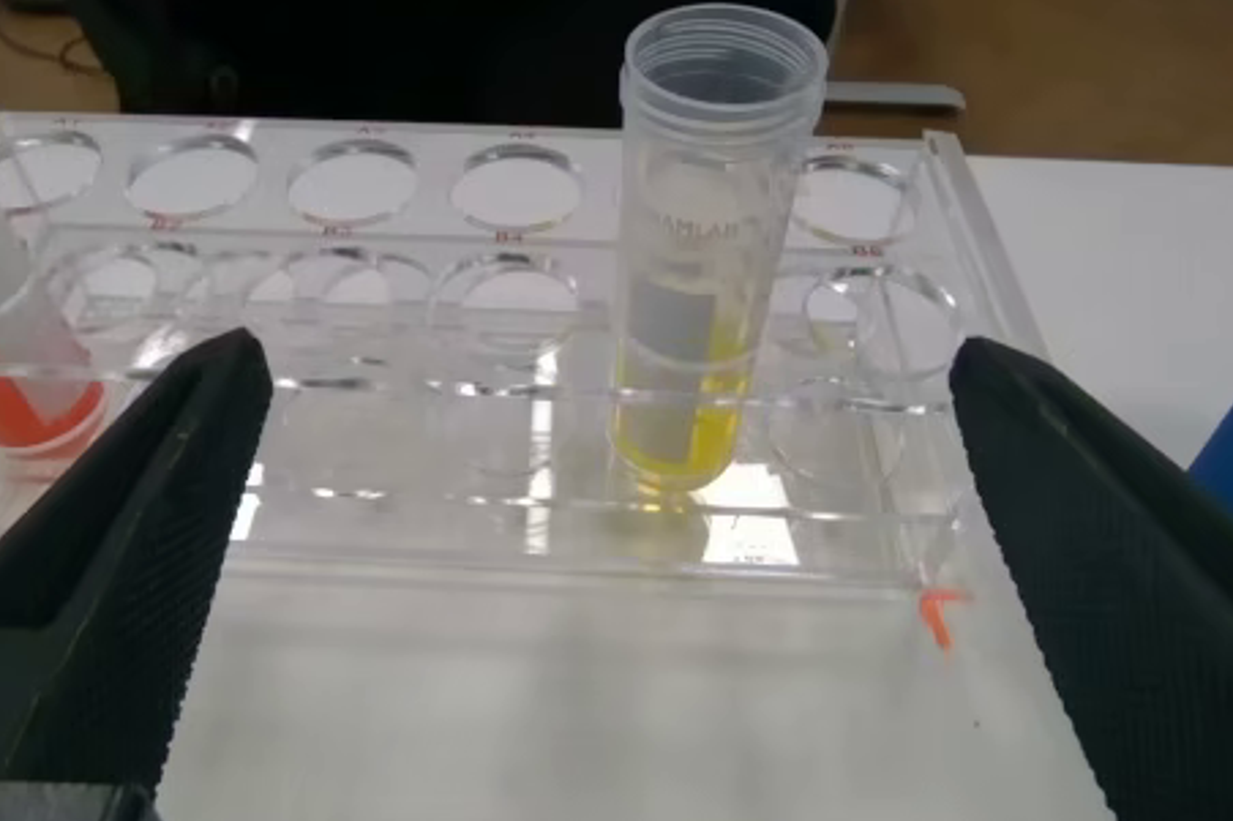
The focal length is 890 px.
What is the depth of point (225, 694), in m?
0.198
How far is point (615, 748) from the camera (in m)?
0.191
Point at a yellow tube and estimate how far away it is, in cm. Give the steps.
Position in the image: (702, 257)
Edges: (619, 235), (778, 258)
Size in pixels = √((778 - 619)² + (258 - 235)²) = 161 px
Actual size ≈ 2.9 cm
Depth = focal length × actual size / size in pixels = 890 × 2.9 / 161 = 16.0 cm
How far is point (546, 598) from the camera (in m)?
0.213
